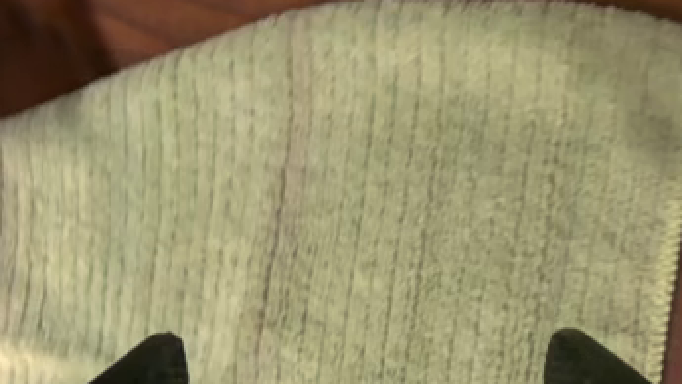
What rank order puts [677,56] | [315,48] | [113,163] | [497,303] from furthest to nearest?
1. [113,163]
2. [315,48]
3. [497,303]
4. [677,56]

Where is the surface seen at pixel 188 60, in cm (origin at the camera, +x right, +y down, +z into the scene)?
(-5.8, -5.0, 24.3)

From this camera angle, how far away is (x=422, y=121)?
207 mm

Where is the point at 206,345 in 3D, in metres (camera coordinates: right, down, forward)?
(-0.048, 0.055, 0.238)

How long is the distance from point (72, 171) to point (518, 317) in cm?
18.4

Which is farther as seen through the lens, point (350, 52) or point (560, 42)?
point (350, 52)

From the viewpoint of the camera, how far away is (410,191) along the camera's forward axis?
20.8cm

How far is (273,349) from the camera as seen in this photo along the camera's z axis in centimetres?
22.7

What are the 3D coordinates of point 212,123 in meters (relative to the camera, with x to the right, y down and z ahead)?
(-0.048, -0.026, 0.239)

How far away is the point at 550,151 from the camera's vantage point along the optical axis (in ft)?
0.625

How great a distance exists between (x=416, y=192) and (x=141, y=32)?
0.432ft

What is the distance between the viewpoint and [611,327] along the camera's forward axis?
0.603 feet

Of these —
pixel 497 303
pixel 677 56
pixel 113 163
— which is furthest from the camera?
pixel 113 163

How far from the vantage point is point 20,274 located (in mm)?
275

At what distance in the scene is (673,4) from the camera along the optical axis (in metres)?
0.178

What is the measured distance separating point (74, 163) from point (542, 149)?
0.185 meters

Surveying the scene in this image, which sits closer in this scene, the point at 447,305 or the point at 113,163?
the point at 447,305

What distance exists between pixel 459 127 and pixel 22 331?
20.1cm

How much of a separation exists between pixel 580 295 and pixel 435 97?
74mm

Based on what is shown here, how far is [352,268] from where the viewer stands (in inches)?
8.49

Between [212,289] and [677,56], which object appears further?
[212,289]

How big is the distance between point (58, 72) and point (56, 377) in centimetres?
12.6

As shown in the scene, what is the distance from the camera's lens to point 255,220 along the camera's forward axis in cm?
23.0
